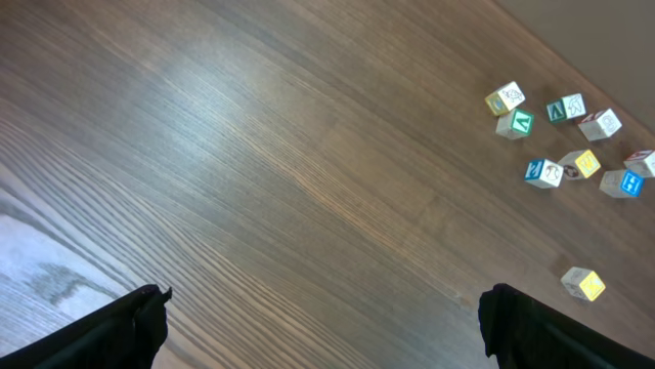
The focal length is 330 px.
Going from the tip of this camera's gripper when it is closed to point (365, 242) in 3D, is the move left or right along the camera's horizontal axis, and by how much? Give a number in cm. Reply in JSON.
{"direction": "right", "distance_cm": 5.0}

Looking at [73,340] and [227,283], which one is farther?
[227,283]

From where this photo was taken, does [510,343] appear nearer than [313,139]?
Yes

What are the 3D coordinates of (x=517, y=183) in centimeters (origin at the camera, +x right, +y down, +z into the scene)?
(26.9, -0.2, 46.9)

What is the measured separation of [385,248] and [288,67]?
10.53 inches

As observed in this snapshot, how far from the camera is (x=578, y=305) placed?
0.468 meters

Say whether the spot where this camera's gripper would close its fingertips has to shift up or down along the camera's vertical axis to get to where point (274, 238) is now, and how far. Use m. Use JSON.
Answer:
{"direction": "down", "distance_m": 0.032}

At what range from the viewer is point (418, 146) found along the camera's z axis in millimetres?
451

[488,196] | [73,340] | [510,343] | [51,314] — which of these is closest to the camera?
[73,340]

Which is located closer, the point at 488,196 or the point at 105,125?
the point at 105,125

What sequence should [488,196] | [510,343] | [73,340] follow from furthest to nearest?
[488,196]
[510,343]
[73,340]

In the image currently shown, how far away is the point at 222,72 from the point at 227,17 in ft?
0.240

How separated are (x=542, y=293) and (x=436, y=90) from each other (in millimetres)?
321

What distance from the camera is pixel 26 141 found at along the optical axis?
37.9 cm

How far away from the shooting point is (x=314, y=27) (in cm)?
44.2

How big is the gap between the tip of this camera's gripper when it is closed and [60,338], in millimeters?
60

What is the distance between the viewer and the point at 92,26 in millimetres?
399

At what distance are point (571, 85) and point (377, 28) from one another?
1.017 ft

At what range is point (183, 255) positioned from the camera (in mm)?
395

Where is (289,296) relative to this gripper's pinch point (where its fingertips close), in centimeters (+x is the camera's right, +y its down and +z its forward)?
(-4.7, 10.3, 31.4)

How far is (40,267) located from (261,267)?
24.7 centimetres

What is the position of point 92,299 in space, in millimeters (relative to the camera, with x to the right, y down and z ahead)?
(-271, 131, 378)

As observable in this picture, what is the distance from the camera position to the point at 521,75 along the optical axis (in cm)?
48.4

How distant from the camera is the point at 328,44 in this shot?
1.452 ft

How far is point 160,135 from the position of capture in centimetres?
40.1

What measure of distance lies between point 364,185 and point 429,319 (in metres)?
0.195

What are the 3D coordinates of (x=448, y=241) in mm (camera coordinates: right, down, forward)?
(163, 75, 447)
